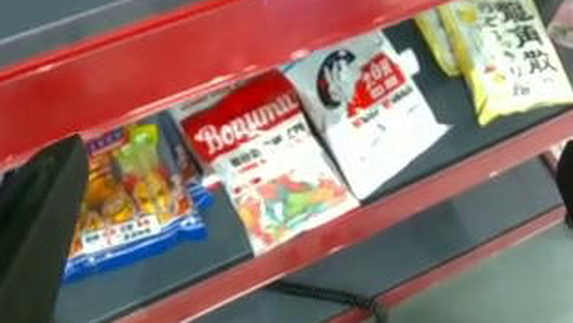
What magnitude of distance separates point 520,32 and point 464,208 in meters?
0.44

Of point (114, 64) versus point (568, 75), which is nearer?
point (114, 64)

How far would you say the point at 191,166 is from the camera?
2.070ft

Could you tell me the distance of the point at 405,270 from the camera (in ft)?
3.43

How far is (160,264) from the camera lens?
0.60m

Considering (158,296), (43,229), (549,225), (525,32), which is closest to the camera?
(43,229)

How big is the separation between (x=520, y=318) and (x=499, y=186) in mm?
249

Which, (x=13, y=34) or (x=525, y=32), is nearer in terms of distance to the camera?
(x=13, y=34)

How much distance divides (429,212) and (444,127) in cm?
42.8

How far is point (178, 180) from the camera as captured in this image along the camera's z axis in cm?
61.5

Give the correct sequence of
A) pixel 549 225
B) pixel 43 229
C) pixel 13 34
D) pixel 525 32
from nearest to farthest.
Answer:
pixel 43 229 < pixel 13 34 < pixel 525 32 < pixel 549 225

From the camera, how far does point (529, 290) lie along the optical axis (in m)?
1.14

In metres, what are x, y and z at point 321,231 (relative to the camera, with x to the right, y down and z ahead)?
(0.037, 0.075, 0.644)

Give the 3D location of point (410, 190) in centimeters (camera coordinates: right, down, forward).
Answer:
(13.7, 3.3, 67.4)

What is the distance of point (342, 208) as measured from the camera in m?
0.65

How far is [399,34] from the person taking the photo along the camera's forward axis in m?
0.75

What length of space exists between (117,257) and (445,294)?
2.363 ft

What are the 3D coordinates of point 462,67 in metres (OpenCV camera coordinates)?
(0.207, -0.109, 0.720)

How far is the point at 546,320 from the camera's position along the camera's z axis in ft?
3.71

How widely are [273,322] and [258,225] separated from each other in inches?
16.25

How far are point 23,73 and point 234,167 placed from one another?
0.40 m

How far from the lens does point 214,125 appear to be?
2.065ft

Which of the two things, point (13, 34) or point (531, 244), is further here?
point (531, 244)
